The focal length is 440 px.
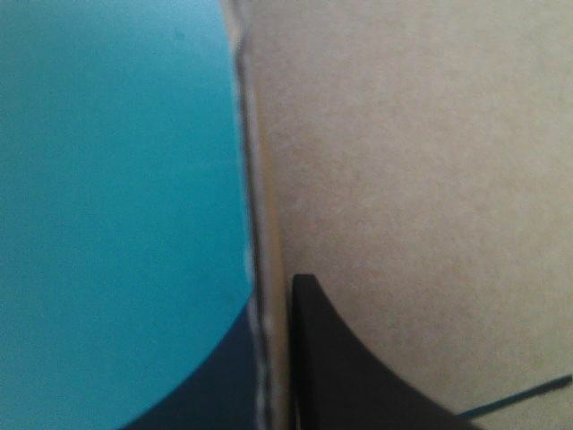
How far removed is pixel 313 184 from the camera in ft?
0.686

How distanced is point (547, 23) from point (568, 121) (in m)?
0.040

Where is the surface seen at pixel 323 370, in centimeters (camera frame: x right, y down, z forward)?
(0.7, 2.9, 7.4)

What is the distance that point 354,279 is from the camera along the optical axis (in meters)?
0.208

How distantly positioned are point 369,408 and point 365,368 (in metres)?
0.013

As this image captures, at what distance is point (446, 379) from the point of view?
0.204 metres

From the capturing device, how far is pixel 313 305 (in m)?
0.097

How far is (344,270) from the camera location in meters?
0.209

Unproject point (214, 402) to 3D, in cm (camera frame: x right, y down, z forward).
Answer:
(-1.0, 3.0, 6.5)

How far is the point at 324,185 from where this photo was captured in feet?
0.684

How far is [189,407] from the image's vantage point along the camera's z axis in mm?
64

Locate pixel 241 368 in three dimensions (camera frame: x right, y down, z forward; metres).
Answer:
(-0.007, 0.029, 0.075)

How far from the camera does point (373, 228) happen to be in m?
0.205

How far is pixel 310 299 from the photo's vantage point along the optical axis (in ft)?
0.329

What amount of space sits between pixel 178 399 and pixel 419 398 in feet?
0.116

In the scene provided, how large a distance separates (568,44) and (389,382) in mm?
177
